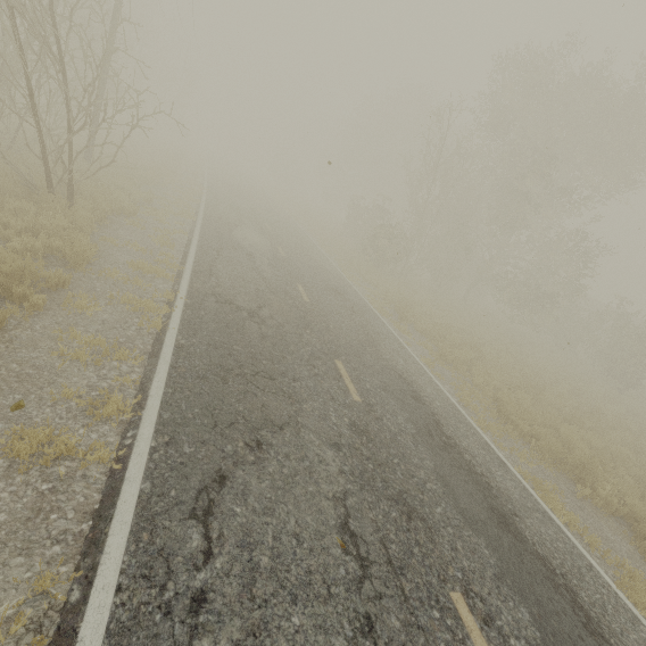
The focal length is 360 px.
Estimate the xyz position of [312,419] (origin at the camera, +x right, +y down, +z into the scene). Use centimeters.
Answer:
(-18, 159, 606)

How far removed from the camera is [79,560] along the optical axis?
10.4 feet

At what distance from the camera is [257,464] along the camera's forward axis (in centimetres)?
473

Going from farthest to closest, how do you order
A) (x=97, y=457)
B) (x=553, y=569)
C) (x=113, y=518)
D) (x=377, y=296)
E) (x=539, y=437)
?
(x=377, y=296)
(x=539, y=437)
(x=553, y=569)
(x=97, y=457)
(x=113, y=518)

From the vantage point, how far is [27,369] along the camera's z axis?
15.8 ft

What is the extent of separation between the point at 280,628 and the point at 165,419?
2.73m

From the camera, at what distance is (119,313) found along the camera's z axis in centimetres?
689

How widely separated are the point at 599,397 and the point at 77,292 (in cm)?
2239

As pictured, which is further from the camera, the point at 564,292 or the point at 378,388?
the point at 564,292

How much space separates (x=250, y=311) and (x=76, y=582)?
6.48 m

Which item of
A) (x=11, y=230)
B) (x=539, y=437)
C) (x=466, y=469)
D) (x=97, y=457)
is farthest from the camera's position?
(x=539, y=437)

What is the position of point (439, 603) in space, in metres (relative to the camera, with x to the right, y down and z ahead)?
(1.28, 3.07, 4.03)

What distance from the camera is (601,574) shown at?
233 inches

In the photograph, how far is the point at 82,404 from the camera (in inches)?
182

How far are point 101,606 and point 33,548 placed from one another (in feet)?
2.72

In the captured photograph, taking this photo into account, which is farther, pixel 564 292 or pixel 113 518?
pixel 564 292

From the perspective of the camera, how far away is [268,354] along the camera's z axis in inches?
293

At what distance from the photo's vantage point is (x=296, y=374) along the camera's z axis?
23.4 feet

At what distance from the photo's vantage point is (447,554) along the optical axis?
4.70 meters

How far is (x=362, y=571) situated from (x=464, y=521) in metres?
2.23

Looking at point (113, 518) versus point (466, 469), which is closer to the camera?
point (113, 518)

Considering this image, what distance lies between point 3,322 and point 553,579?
8557 millimetres
